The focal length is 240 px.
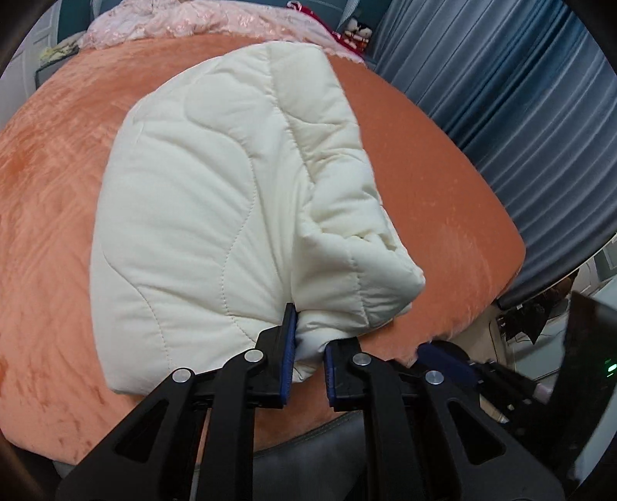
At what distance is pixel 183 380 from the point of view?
0.067 metres

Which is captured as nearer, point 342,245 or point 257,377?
point 257,377

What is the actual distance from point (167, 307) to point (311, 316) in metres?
0.088

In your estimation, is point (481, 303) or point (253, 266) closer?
point (253, 266)

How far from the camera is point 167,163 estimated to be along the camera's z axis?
0.151 m

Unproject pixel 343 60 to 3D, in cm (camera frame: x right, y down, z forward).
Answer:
(19.3, -103.2, 97.4)

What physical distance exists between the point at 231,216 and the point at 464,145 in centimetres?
150.6

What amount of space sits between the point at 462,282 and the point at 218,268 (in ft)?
1.247

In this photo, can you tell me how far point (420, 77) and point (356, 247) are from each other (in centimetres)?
181.4

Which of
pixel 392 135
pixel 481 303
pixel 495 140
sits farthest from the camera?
pixel 495 140

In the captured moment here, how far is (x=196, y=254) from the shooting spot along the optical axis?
0.138m

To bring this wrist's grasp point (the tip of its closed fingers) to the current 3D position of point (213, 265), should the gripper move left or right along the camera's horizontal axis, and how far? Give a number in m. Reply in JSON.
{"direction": "left", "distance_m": 0.057}

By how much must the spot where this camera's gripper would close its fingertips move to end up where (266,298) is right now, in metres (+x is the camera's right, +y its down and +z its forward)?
(-0.023, -0.008, 0.004)

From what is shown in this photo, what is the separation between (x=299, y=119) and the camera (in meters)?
0.159

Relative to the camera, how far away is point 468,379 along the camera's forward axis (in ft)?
0.454

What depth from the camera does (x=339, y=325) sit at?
0.103 metres

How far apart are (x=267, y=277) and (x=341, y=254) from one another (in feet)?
0.184

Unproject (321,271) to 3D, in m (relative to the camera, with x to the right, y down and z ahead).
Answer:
(0.006, 0.009, 0.106)

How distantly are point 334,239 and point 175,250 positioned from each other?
0.101 m

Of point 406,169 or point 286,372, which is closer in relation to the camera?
point 286,372

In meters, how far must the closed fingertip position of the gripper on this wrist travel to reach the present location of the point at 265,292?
0.027

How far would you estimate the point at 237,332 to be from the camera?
0.413ft

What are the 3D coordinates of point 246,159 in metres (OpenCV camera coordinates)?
(-0.044, -0.065, 0.158)

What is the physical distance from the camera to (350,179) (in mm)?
127

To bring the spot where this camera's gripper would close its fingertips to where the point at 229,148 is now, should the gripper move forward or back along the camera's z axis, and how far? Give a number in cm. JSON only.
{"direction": "forward", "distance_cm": 2.8}

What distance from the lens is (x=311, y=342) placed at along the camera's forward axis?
102 mm

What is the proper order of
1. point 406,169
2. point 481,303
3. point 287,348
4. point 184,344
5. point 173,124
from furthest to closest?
1. point 406,169
2. point 481,303
3. point 173,124
4. point 184,344
5. point 287,348
